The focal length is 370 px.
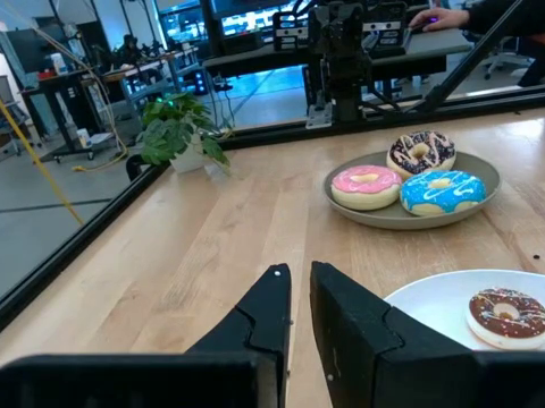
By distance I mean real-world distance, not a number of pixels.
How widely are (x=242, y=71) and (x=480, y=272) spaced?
42.84 inches

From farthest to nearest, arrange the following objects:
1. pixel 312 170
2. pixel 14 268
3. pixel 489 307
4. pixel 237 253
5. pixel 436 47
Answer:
pixel 14 268, pixel 436 47, pixel 312 170, pixel 237 253, pixel 489 307

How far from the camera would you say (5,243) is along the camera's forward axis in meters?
2.590

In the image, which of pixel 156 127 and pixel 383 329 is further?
pixel 156 127

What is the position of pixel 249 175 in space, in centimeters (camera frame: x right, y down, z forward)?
(-4.0, -4.9, 62.6)

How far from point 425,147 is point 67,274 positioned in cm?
48.2

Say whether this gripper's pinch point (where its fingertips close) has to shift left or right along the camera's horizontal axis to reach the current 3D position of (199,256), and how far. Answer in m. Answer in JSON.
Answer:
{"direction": "left", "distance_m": 0.092}

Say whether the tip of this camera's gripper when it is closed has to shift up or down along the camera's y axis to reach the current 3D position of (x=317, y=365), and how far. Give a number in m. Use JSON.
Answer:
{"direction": "down", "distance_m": 0.097}

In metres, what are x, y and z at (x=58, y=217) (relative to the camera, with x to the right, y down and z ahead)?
(-1.698, 0.104, 2.846)

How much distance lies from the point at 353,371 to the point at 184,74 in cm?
472.6

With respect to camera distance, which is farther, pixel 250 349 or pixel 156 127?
pixel 156 127

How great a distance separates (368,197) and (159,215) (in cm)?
30.6

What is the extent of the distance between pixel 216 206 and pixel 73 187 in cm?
329.1

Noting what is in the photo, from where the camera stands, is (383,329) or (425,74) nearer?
(383,329)

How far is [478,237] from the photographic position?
0.364m

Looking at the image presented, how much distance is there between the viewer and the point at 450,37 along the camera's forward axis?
1.119 metres

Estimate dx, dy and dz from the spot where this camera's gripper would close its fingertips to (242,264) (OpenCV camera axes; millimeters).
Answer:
(-40, 46, 288)

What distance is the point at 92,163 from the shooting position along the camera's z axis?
3.790 m

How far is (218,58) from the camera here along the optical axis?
3.996 feet

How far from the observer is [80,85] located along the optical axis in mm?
3830

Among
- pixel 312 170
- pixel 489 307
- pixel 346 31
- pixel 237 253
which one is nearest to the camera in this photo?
pixel 489 307

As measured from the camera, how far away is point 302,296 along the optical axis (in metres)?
0.334

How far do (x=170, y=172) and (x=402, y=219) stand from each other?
0.480 meters

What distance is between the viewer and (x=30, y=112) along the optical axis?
3.987m

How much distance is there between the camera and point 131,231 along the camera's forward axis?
517mm

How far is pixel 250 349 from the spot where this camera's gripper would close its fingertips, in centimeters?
5.2

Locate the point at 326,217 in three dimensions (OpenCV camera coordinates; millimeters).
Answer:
(66, 16, 456)
